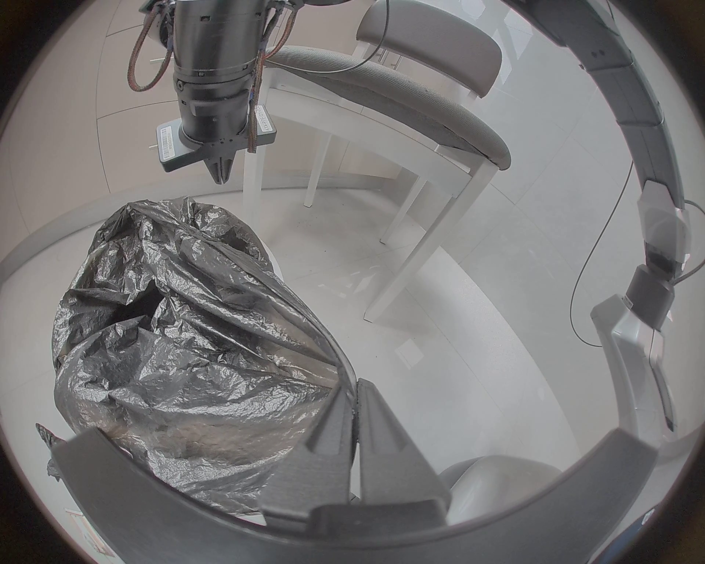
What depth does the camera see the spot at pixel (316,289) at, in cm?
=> Maybe 49.3 centimeters.
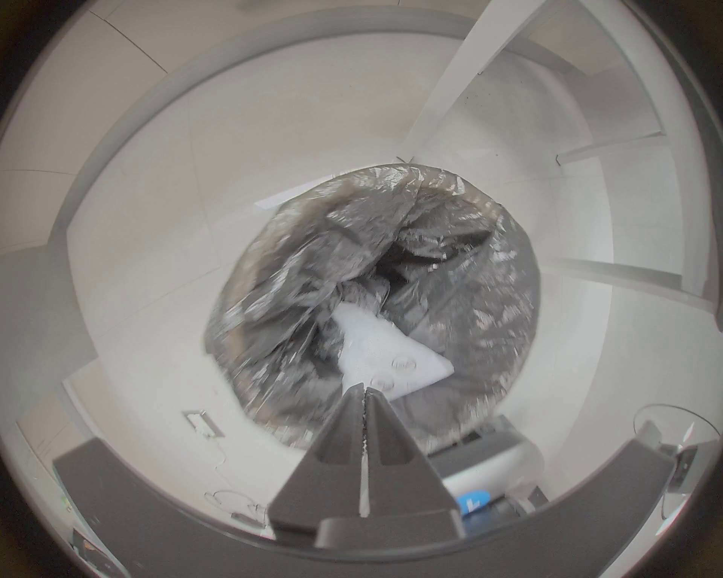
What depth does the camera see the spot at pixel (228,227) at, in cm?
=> Maybe 31.3 centimeters.
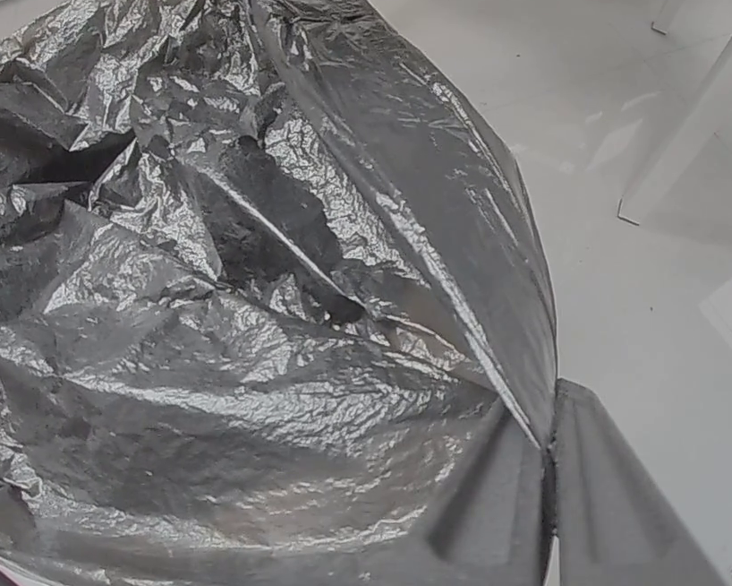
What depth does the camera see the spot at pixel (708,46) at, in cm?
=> Maybe 50.7 centimeters.
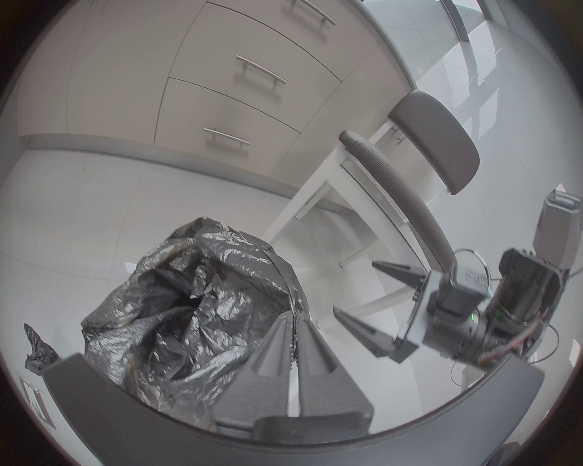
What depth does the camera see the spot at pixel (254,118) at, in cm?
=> Maybe 42.3 centimeters.
